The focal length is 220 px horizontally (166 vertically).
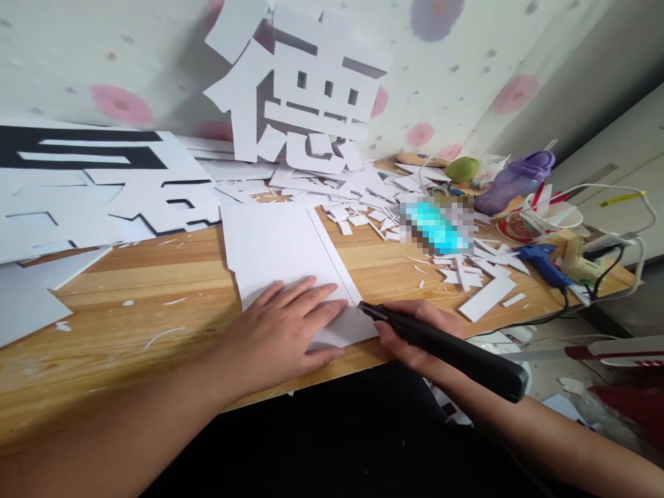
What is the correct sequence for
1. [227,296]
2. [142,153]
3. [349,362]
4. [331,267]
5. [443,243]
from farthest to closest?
1. [142,153]
2. [443,243]
3. [331,267]
4. [227,296]
5. [349,362]

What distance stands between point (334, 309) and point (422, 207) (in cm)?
32.1

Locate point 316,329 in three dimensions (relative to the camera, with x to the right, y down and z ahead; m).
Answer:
(-0.014, 0.106, 0.218)

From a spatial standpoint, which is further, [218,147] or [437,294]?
[218,147]

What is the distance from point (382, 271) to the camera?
1.053 ft

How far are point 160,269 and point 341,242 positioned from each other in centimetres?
23.6

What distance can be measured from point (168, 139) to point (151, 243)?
27.2cm

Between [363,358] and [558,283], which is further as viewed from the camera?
[558,283]

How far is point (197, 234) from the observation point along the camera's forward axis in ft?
1.126

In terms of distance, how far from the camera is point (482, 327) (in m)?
0.267

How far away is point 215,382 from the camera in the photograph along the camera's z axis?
0.582 feet

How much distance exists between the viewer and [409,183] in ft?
1.626

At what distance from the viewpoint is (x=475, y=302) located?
0.955 ft

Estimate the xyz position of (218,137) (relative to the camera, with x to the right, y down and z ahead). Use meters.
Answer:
(-0.220, -0.294, 0.456)

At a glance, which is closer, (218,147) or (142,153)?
(142,153)

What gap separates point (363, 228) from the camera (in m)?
0.384

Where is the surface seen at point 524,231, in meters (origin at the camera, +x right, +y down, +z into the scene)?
(0.372, -0.045, 0.372)

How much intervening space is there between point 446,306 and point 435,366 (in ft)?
0.418

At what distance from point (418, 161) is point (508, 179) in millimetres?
255

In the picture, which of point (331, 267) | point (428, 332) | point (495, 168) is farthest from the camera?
point (495, 168)

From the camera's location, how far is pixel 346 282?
11.65 inches

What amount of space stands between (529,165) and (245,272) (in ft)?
1.746

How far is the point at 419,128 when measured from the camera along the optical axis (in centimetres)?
53.2
